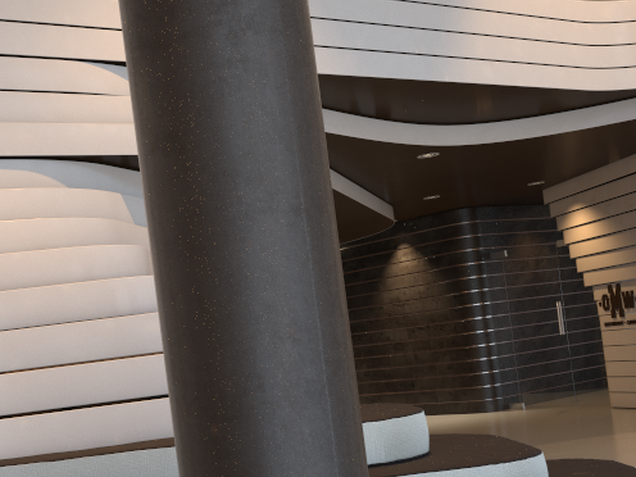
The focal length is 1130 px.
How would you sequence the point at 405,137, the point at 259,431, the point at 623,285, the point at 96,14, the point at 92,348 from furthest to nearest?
the point at 623,285 → the point at 405,137 → the point at 96,14 → the point at 92,348 → the point at 259,431

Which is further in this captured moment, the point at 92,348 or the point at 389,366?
the point at 389,366

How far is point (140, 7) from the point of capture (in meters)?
2.18

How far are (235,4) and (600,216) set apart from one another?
1148cm

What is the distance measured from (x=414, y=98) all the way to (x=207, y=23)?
6.46 metres

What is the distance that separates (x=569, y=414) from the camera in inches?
522

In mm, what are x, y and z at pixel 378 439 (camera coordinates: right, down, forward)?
(227, 744, 4186)

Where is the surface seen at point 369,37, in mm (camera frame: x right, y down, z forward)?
(327, -1297, 7617)

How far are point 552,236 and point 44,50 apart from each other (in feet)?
31.6

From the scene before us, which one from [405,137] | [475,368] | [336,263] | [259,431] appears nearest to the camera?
[259,431]

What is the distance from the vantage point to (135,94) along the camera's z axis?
7.30 feet

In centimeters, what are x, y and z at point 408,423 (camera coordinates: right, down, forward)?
(34, 70, 427)

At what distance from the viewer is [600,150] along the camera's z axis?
11.5m

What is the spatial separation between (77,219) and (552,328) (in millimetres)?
10007

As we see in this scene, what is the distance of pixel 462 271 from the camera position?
1513 centimetres

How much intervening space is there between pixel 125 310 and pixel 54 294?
0.32 m

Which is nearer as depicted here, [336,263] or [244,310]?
[244,310]

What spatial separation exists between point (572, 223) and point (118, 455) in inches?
410

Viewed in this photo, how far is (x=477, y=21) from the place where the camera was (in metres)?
8.39

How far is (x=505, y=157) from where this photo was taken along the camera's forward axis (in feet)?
36.0

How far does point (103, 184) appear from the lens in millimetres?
6155

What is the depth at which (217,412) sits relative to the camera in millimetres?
2080

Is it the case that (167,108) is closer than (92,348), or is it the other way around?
(167,108)
